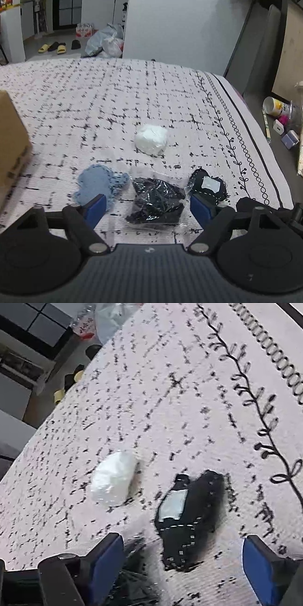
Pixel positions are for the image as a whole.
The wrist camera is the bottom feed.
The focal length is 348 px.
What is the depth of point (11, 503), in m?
0.611
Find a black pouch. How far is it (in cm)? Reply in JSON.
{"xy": [189, 518], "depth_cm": 20.4}
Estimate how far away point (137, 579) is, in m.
0.229
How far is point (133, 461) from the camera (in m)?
0.304
